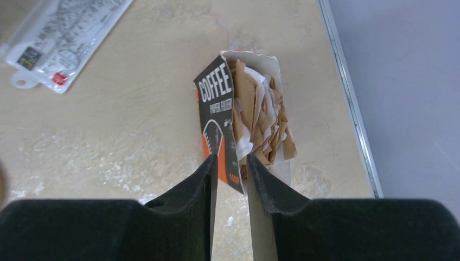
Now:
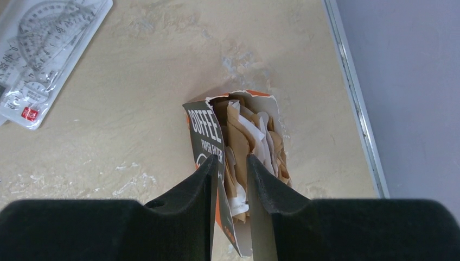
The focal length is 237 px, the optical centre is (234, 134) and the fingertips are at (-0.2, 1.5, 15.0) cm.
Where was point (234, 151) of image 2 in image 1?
[241, 100]
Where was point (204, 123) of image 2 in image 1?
[214, 84]
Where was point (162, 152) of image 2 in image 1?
[172, 123]
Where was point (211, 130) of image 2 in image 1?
[222, 85]
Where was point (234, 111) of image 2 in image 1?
[241, 65]
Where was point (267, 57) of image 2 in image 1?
[268, 46]
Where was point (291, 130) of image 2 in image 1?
[288, 112]
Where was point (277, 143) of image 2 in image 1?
[277, 96]
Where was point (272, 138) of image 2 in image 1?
[273, 92]
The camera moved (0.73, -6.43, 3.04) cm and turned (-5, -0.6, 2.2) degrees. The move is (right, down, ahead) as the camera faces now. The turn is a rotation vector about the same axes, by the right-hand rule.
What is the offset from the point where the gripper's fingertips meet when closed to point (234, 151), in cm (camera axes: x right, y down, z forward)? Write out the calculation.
Same point in image 1: (241, 100)
Lens distortion: small
Corrected for the turn = (241, 100) rotated by (5, 0.6, -2.2) degrees = (242, 78)
Shift in y = 78 - 151 = -73 px
Pixels from centre = 78 - 134 = -56 px
Depth = (focal length * move down - pixels from centre * move ahead) / shift = (237 * (-6.43) - (-56) * 3.04) / (-73) = (-1523.91 - (-170.24)) / (-73) = -1353.67 / (-73) = 18.5 cm
Right of the camera = (x - centre x) * depth / focal length = (234 - 234) * 18.5 / 237 = 0.0 cm
Down from the camera = (y - centre y) * depth / focal length = (151 - 134) * 18.5 / 237 = 1.3 cm
From the fingertips = (right, down, depth) - fingertips = (0.0, 1.3, 18.5) - (-0.2, 1.5, 15.0) = (0.2, -0.2, 3.5) cm
If I closed now, would that point be between the fingertips? no
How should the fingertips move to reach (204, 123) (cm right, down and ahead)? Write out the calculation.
Same point in image 1: (214, 84)
Lens distortion: small
Corrected for the turn = (214, 84) rotated by (5, 0.6, -2.2) degrees = (214, 63)
Shift in y = 63 - 123 = -60 px
Pixels from centre = 63 - 134 = -71 px
Depth = (focal length * move down - pixels from centre * move ahead) / shift = (237 * (-6.43) - (-71) * 3.04) / (-60) = (-1523.91 - (-215.84)) / (-60) = -1308.07 / (-60) = 21.8 cm
Right of the camera = (x - centre x) * depth / focal length = (204 - 234) * 21.8 / 237 = -2.8 cm
Down from the camera = (y - centre y) * depth / focal length = (123 - 134) * 21.8 / 237 = -1.0 cm
From the fingertips = (right, down, depth) - fingertips = (-2.8, -1.0, 21.8) - (-0.2, 1.5, 15.0) = (-2.6, -2.5, 6.8) cm
If I closed now, would that point be between the fingertips? no
